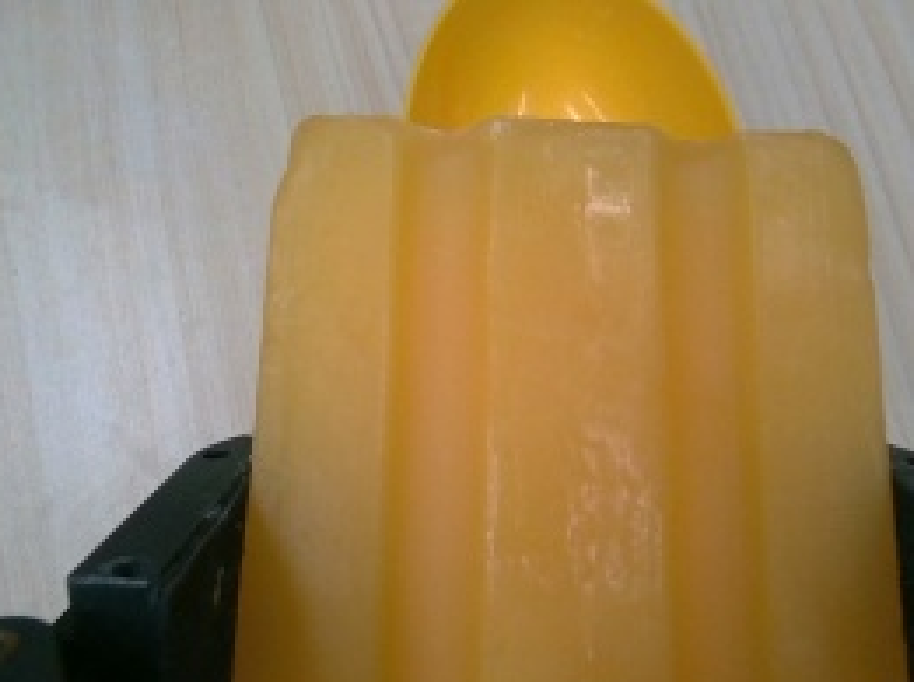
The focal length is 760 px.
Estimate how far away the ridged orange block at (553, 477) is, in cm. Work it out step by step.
Physical size ≈ 6.5 cm
Endpoints: (253, 477), (887, 477)
Apparent size = 887 - 253 = 634 px
Depth = focal length × physical size / apparent size = 760 × 6.5 / 634 = 7.8 cm
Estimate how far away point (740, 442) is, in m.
0.078
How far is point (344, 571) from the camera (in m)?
0.075
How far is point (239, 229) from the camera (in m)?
0.216
